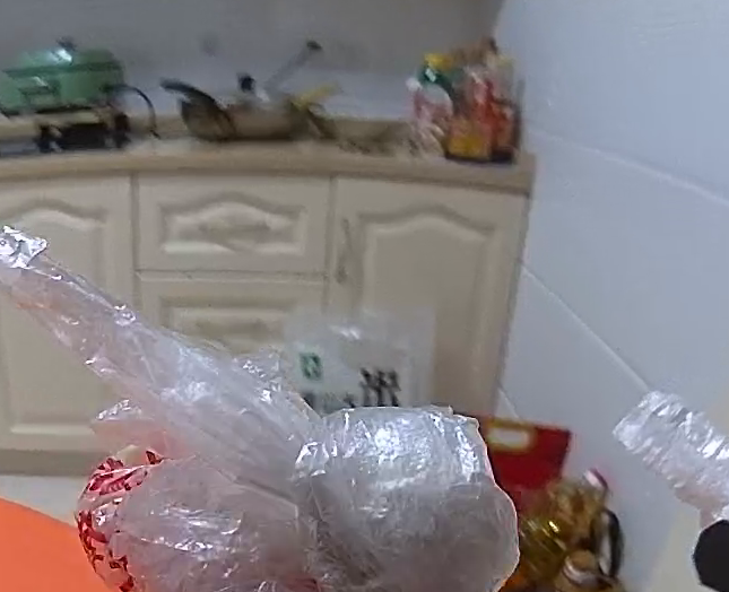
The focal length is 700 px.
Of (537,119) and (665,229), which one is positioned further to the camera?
(537,119)

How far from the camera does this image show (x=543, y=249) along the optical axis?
1473 mm

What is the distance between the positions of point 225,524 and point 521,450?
125.8cm

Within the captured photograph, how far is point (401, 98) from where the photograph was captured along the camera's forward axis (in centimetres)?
200.9

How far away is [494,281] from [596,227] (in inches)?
16.33

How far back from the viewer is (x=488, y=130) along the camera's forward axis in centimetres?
159.3

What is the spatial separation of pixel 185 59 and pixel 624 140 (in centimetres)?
124.5

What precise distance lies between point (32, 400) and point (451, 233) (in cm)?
103.6

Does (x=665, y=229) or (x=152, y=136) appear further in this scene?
(x=152, y=136)

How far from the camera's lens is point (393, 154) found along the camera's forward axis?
160.4cm

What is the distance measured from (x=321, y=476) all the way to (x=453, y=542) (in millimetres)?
21

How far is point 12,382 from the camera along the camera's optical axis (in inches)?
61.47

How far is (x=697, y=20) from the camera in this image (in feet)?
3.019

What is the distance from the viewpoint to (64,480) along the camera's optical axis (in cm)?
162.0

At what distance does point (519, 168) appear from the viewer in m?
1.557

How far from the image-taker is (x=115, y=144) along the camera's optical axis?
1.536 metres

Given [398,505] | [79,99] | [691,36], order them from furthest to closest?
[79,99]
[691,36]
[398,505]

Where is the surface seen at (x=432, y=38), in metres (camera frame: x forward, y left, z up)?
(1.966, -0.194, 0.734)

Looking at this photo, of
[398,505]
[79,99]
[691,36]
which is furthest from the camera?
[79,99]

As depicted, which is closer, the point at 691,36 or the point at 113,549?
the point at 113,549

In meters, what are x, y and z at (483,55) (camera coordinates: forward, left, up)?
(1.662, -0.282, 0.582)

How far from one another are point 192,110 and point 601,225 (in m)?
0.971

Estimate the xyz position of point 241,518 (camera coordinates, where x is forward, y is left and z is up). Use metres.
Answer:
(0.099, 0.017, -0.031)
